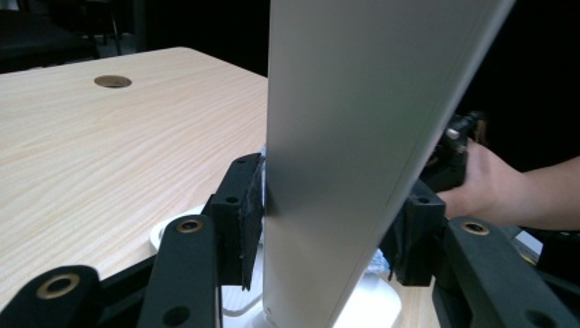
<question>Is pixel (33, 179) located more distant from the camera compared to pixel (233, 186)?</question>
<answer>yes</answer>
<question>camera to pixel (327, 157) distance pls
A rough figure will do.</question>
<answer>7 centimetres</answer>
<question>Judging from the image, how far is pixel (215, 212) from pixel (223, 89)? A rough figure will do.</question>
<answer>46 centimetres</answer>
